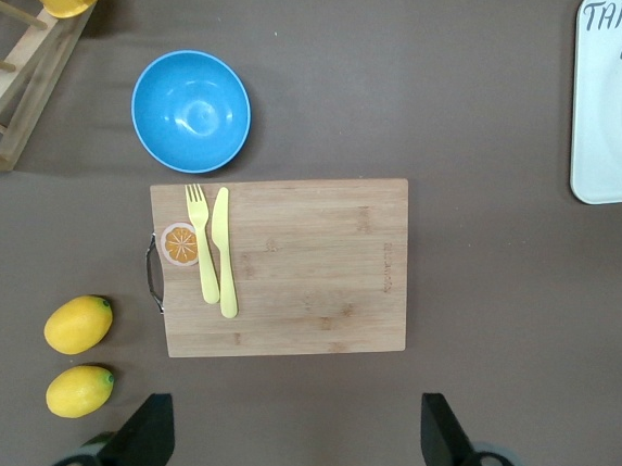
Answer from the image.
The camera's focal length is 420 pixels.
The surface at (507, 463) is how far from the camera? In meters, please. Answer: About 0.101 m
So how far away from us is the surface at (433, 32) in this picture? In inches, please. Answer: About 20.4 in
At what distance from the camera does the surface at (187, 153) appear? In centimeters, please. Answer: About 51.7 cm
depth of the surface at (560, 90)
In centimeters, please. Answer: About 52.7 cm
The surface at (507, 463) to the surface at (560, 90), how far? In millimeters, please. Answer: About 558 mm
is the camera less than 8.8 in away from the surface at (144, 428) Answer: Yes
